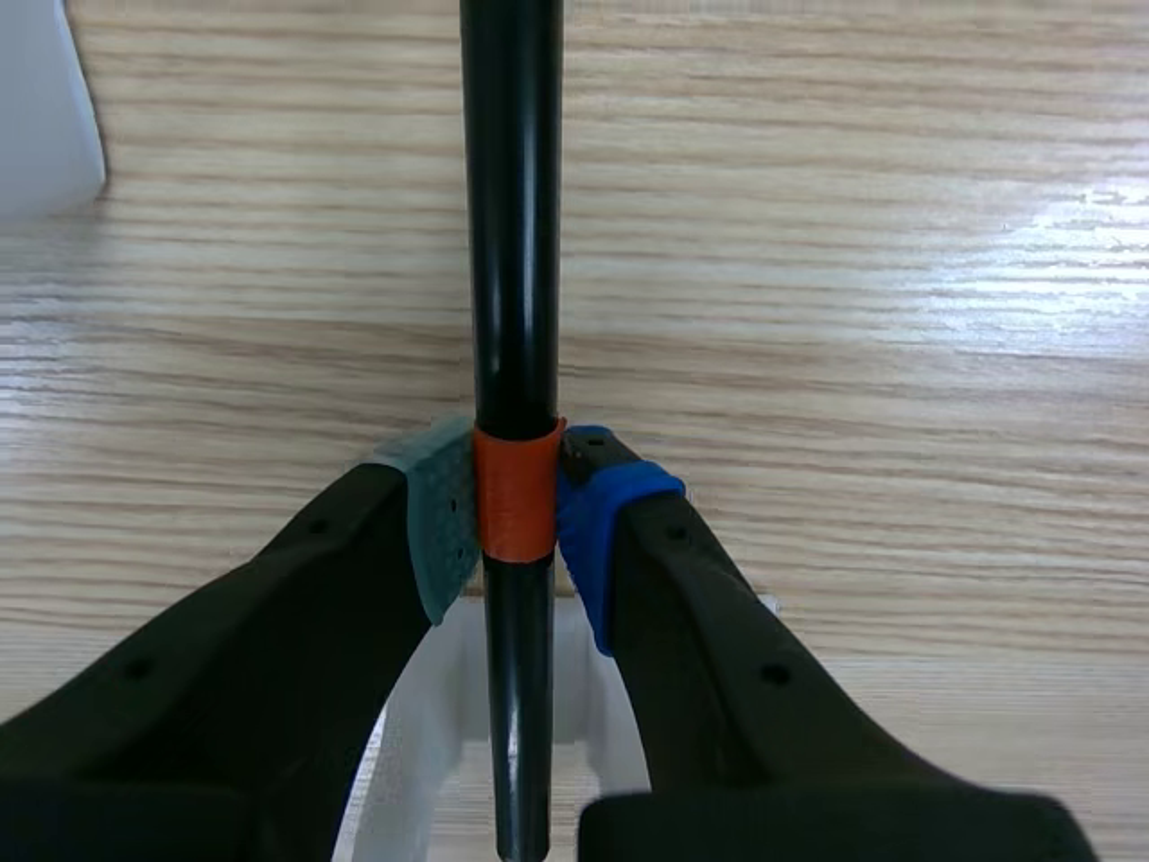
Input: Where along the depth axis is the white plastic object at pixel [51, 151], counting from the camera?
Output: 113 millimetres.
